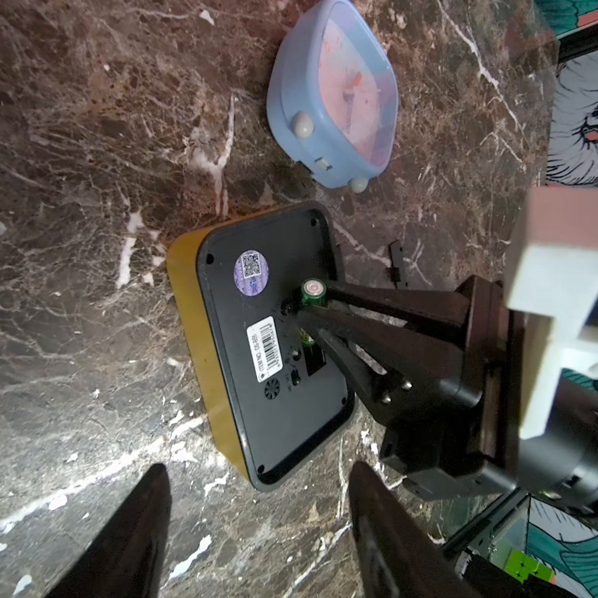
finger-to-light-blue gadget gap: 21 cm
